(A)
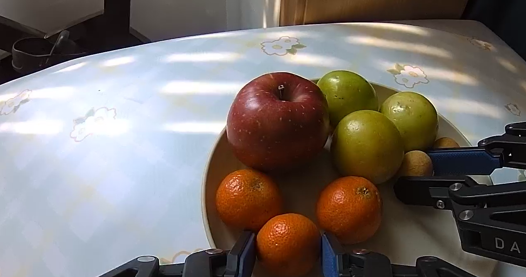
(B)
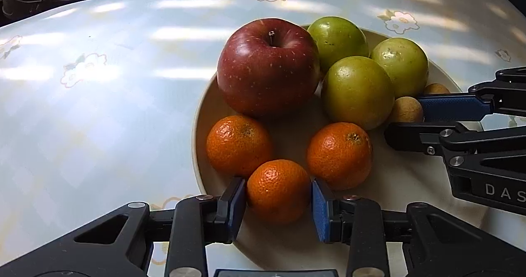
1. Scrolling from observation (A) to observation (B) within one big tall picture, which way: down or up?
Down.
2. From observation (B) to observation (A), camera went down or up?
Up.
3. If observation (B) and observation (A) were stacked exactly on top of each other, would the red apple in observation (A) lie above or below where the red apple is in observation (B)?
Below.
